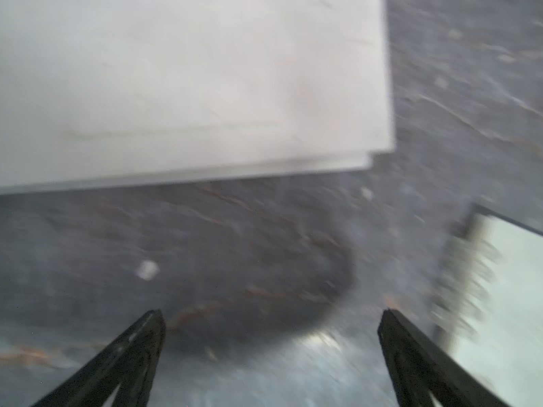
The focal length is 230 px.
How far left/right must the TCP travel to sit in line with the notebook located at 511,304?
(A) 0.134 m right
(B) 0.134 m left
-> (A)
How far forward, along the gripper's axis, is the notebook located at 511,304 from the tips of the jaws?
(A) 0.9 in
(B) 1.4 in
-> (A)
